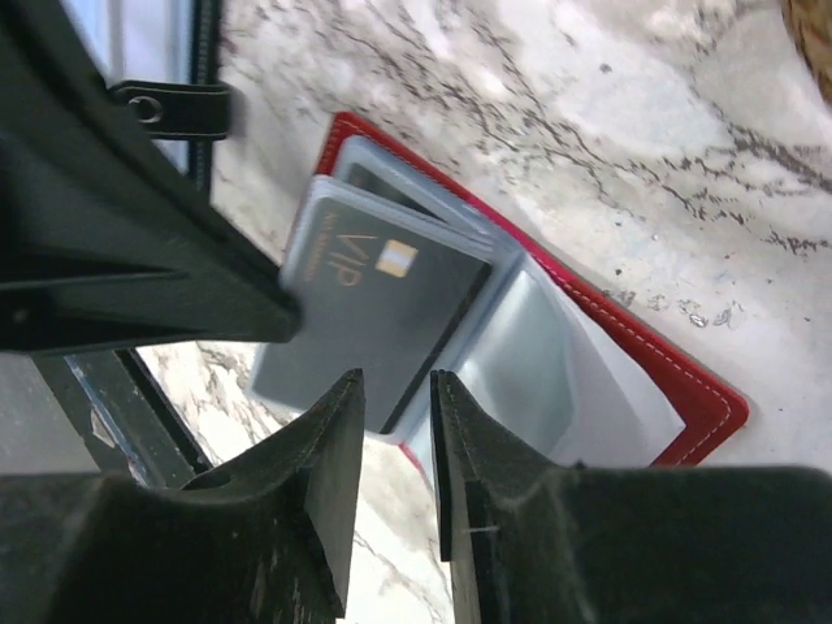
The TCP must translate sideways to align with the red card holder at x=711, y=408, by 9cm to the right.
